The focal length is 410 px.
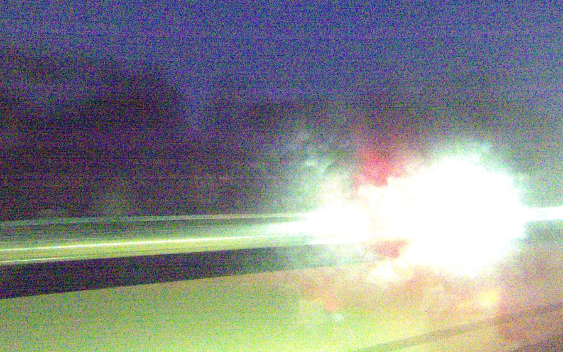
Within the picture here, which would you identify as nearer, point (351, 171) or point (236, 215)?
point (236, 215)

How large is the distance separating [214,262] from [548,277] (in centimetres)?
370

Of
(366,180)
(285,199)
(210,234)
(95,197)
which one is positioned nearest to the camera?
(210,234)

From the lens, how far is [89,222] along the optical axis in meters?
26.5

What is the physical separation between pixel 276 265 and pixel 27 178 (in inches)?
1358

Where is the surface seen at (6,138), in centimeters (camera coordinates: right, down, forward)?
(-2186, -284, 3429)

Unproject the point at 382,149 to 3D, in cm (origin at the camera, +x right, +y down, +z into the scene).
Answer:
(1296, -320, 5162)

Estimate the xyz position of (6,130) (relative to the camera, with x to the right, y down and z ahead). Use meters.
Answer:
(-21.77, -3.46, 34.15)

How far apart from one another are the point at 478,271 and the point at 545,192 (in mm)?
65281

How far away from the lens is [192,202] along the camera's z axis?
33.4 m

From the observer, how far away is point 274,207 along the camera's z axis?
1430 inches

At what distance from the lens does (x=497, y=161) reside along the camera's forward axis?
62.7 meters

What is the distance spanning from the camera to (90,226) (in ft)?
86.7

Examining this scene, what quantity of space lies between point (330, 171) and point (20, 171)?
91.6 ft

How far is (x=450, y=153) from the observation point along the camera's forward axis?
5772cm

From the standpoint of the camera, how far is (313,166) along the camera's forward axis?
47.1m

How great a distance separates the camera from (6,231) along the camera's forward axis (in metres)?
24.3

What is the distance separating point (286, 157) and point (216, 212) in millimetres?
17016

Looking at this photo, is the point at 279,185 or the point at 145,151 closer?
the point at 145,151

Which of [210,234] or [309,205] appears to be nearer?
[210,234]

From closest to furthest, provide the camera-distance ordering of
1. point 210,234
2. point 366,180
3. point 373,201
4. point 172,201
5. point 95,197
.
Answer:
point 210,234 < point 95,197 < point 172,201 < point 373,201 < point 366,180

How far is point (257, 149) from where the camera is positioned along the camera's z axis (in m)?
43.5

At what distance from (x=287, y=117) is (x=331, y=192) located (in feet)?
31.4
